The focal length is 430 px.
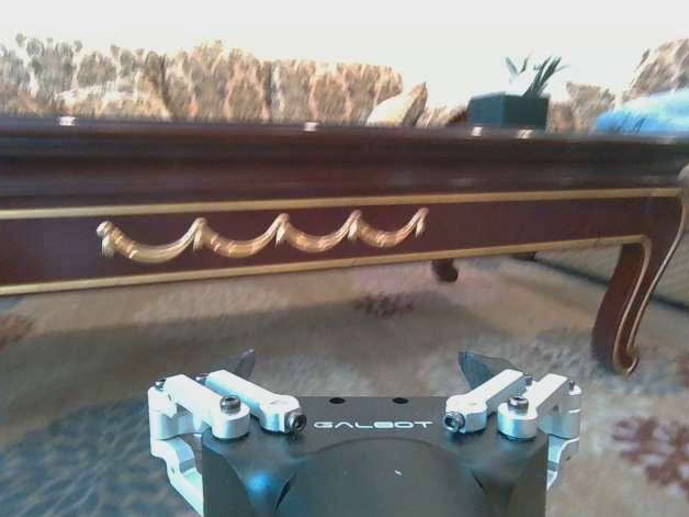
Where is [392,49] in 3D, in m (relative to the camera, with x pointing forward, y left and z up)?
(2.679, -0.298, 1.303)

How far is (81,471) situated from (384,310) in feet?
2.846

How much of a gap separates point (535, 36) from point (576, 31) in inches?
14.32

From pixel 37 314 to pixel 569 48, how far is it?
3.580m

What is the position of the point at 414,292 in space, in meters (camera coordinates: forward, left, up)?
(1.479, -0.239, -0.117)

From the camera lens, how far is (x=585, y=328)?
1190 millimetres

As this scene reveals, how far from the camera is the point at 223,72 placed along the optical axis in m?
2.132

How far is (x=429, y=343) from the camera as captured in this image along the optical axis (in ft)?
3.592

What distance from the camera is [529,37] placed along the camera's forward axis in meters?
2.987

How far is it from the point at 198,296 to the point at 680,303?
1516 mm

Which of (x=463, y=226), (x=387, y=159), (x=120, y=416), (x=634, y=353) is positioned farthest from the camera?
(x=634, y=353)

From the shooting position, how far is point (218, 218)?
55.9 cm

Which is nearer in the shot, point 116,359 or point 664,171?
point 664,171

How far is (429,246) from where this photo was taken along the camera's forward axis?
2.243 ft

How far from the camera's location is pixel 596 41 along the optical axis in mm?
3028

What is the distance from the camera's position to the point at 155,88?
2.017 m

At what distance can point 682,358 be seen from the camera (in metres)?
1.029

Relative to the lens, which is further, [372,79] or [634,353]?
[372,79]

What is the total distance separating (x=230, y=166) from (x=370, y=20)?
2.463m

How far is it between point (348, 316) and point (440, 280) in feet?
1.648

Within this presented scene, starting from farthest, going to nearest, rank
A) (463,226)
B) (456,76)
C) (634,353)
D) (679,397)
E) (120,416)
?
(456,76) → (634,353) → (679,397) → (120,416) → (463,226)

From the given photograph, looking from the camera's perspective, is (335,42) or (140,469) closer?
(140,469)

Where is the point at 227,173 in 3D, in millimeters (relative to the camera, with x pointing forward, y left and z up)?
(544, 149, 108)
